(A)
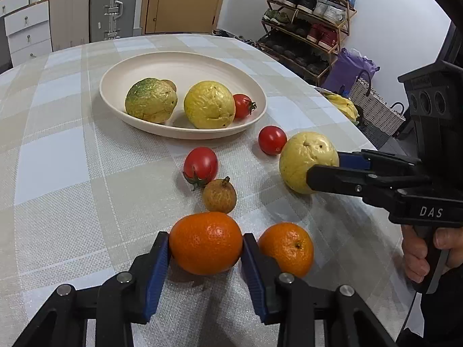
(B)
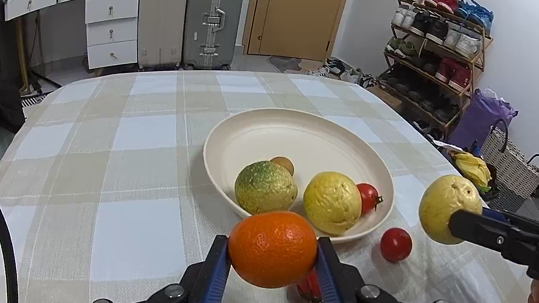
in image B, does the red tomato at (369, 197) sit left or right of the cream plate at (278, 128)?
right
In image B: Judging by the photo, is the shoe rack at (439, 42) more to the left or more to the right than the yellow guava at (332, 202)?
right
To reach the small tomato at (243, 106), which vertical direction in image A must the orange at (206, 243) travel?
up
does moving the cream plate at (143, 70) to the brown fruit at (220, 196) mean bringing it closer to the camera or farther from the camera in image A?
closer
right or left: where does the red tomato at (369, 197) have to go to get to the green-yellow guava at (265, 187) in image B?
left
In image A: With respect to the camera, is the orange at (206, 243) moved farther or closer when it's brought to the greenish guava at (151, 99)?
farther
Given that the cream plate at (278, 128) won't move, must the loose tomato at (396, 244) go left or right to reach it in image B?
left
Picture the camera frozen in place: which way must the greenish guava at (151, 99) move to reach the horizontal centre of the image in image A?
right
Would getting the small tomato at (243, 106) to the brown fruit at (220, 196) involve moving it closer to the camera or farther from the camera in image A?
closer
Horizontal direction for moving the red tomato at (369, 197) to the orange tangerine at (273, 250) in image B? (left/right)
left
